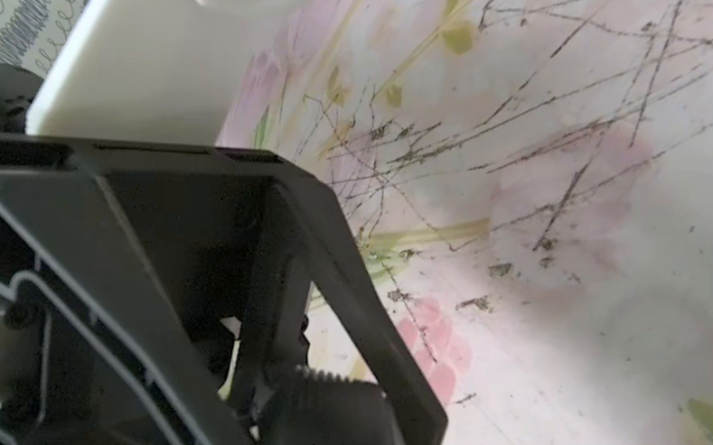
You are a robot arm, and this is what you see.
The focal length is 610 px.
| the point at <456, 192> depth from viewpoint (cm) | 29.4 |
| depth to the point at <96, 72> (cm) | 14.8 |
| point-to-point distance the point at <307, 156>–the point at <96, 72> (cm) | 28.1 |
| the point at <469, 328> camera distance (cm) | 26.0 |
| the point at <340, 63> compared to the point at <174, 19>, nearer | point at <174, 19> |
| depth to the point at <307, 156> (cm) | 42.8 |
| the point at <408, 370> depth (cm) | 13.5 |
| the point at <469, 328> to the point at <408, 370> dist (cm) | 13.1 |
